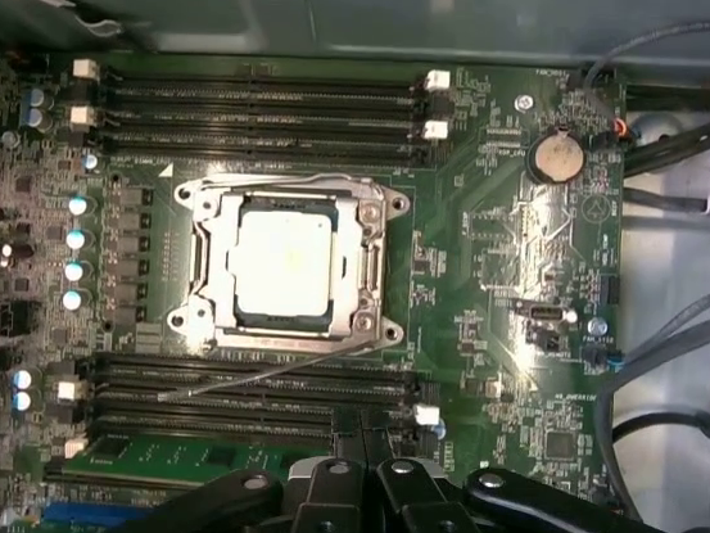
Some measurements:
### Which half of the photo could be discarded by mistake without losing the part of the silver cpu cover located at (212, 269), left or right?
Right

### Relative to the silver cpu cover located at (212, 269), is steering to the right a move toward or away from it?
Away from

